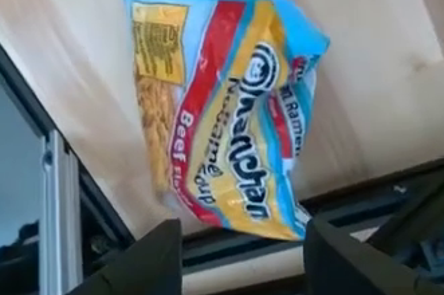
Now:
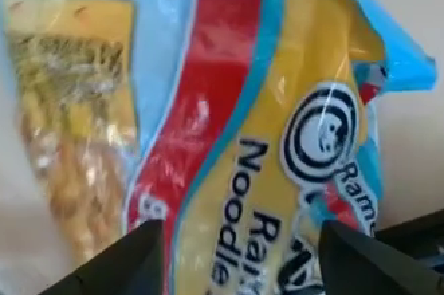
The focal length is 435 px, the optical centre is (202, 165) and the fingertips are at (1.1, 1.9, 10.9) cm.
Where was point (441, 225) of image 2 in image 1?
[404, 175]
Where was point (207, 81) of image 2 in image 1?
[214, 46]
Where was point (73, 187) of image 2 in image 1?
[153, 108]
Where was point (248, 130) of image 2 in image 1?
[232, 72]
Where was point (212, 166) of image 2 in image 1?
[215, 93]
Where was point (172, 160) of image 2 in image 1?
[198, 90]
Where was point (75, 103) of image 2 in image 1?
[158, 59]
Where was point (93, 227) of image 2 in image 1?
[159, 131]
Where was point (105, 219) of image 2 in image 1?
[165, 126]
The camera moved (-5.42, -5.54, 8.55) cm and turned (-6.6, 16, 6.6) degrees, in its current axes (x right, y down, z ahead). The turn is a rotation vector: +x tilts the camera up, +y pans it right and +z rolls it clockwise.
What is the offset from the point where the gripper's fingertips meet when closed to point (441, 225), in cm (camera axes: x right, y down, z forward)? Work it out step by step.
Same point in image 1: (404, 175)
Lens distortion: small
Corrected for the turn = (404, 175) rotated by (6.6, -16, -6.6) degrees = (268, 111)
Parallax in x = 268 - 441 = -173 px
Pixels from centre = 268 - 202 = 66 px
Depth = (focal length * move right - pixels from centre * move ahead) / parallax = (435 * (-5.42) - 66 * 8.55) / (-173) = (-2357.7 - 564.3) / (-173) = -2922 / (-173) = 16.9 cm
Right of the camera = (x - centre x) * depth / focal length = (441 - 202) * 16.9 / 435 = 9.3 cm
Down from the camera = (y - centre y) * depth / focal length = (225 - 165) * 16.9 / 435 = 2.3 cm
Offset = (right, down, depth) - fingertips = (9.3, 2.3, 16.9) - (1.1, 1.9, 10.9) = (8.2, 0.4, 6.0) cm
Would the fingertips close on that exact spot? no
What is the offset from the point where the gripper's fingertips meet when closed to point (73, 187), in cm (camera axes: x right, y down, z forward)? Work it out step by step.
Same point in image 1: (153, 108)
Lens distortion: small
Corrected for the turn = (153, 108) rotated by (6.6, -16, -6.6) degrees = (10, 63)
Parallax in y = 63 - 187 = -124 px
Pixels from centre = 63 - 165 = -102 px
Depth = (focal length * move down - pixels from centre * move ahead) / parallax = (435 * (-5.54) - (-102) * 8.55) / (-124) = (-2409.9 - (-872.1)) / (-124) = -1537.8 / (-124) = 12.4 cm
Right of the camera = (x - centre x) * depth / focal length = (73 - 202) * 12.4 / 435 = -3.7 cm
Down from the camera = (y - centre y) * depth / focal length = (187 - 165) * 12.4 / 435 = 0.6 cm
Offset = (right, down, depth) - fingertips = (-3.7, 0.6, 12.4) - (1.1, 1.9, 10.9) = (-4.8, -1.3, 1.5) cm
Would the fingertips close on that exact spot? no
